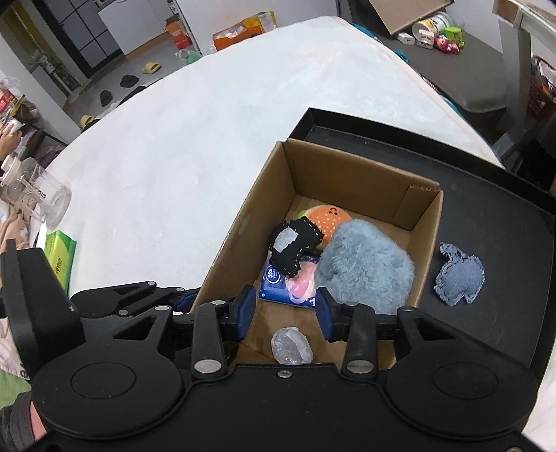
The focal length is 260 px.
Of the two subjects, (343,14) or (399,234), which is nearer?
(399,234)

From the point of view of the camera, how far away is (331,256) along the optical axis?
19.7 cm

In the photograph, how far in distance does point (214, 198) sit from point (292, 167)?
0.435 ft

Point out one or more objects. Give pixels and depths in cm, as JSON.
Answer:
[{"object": "white table", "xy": [195, 139], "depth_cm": 39.9}, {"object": "black tray", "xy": [493, 195], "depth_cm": 25.3}]

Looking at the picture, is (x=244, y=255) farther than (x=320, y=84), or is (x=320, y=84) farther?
(x=320, y=84)

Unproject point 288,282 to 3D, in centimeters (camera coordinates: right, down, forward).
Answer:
(0.3, 4.8, 23.8)

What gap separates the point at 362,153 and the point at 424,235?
165mm

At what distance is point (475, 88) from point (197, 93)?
587 millimetres

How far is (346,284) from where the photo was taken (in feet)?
0.554

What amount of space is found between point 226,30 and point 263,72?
87.2 centimetres

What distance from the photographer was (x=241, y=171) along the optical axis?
0.347 meters

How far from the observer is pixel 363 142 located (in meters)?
0.323

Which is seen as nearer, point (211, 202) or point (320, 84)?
point (211, 202)

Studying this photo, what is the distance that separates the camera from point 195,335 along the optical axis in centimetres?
7.1

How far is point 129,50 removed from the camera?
172.2cm

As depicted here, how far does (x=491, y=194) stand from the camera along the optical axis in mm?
254

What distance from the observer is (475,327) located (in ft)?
0.681

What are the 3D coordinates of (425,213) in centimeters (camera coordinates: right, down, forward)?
(12.7, -1.5, 21.0)
